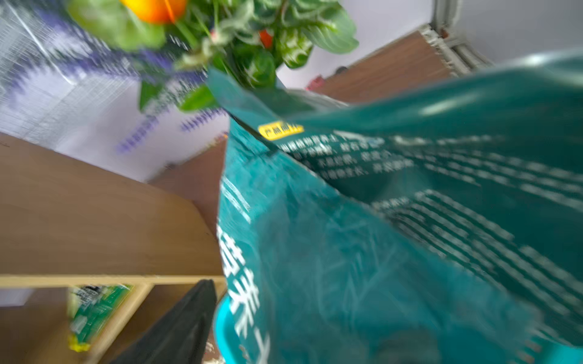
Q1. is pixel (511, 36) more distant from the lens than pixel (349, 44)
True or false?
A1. True.

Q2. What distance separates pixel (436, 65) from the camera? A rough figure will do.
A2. 15 inches.

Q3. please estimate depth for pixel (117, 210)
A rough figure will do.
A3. 13 inches.

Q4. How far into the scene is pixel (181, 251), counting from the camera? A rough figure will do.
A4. 14 inches.

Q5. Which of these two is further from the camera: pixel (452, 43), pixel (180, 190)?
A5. Pixel (180, 190).

